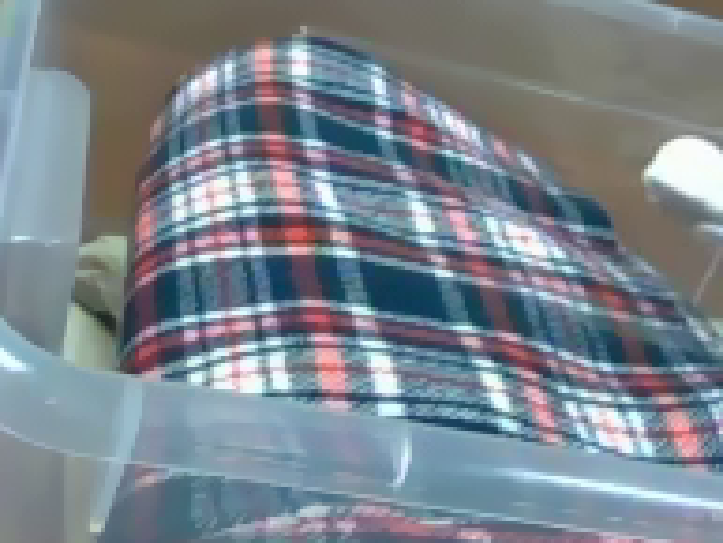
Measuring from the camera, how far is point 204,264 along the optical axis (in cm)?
29.3

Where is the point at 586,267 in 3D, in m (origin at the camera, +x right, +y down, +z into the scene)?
(0.061, -0.001, 0.343)

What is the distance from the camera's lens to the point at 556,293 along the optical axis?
0.323 meters

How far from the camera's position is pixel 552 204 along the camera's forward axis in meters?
0.380

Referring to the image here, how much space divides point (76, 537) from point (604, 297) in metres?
0.185

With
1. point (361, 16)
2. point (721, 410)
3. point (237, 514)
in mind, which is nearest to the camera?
point (237, 514)

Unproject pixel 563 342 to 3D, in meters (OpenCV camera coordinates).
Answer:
(0.049, 0.017, 0.305)

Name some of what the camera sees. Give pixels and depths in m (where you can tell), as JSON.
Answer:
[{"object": "plaid cloth", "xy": [440, 308], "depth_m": 0.295}, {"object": "container", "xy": [39, 196]}]

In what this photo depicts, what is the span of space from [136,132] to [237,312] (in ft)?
0.571

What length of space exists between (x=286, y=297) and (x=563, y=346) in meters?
0.071

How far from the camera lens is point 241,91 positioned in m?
0.359

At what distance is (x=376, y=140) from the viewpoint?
0.357 m

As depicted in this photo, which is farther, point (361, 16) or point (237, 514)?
point (361, 16)

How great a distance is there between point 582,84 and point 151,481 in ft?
1.018

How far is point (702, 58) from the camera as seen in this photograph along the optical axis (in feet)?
1.489

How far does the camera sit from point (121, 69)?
1.362 ft

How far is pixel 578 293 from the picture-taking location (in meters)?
0.329
